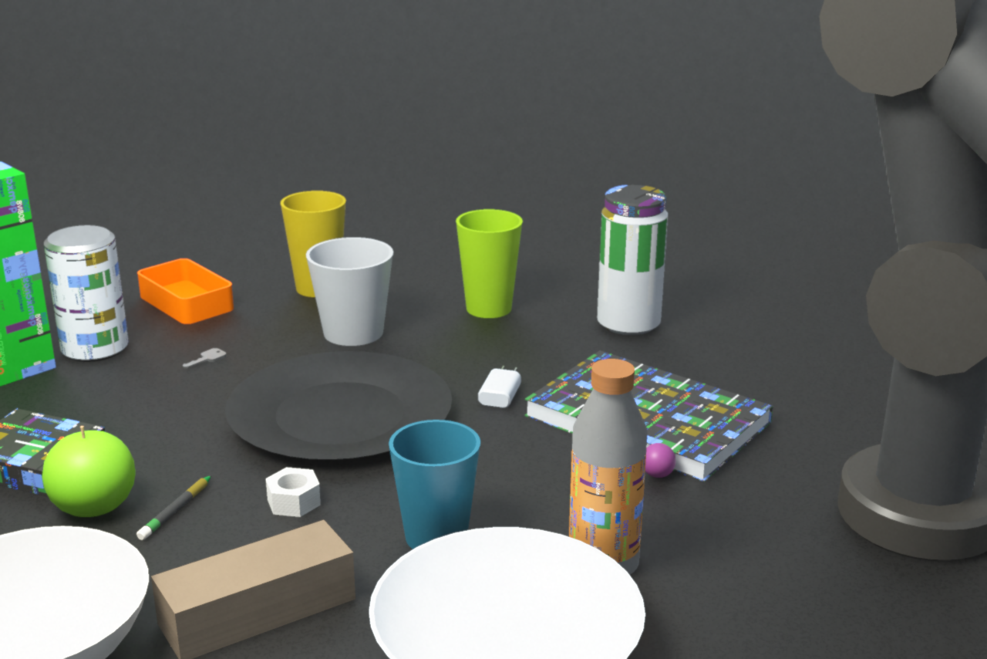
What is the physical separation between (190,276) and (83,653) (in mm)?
697

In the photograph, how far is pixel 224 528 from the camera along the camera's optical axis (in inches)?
38.86

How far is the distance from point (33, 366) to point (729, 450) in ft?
2.180

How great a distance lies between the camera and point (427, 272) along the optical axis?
145.8 cm

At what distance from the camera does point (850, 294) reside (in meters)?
1.407

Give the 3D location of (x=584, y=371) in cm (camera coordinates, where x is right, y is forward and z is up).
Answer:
(8.6, 119.4, -4.0)

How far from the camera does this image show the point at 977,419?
3.053ft

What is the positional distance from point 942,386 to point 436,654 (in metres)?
0.411

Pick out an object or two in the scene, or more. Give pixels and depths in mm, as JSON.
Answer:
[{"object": "key", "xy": [207, 356], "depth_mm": 1251}, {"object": "pen", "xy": [173, 508], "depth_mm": 999}]

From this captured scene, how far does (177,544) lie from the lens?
3.173ft

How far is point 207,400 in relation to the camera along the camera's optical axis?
1.177 metres

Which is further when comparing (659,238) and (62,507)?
(659,238)

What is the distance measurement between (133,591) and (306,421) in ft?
0.979

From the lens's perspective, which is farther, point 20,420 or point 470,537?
point 20,420

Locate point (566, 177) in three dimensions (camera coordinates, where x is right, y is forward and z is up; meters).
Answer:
(0.103, 1.774, 0.213)

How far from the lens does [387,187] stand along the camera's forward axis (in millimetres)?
1731

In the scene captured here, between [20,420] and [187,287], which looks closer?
[20,420]

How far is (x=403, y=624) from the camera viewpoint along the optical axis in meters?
0.856
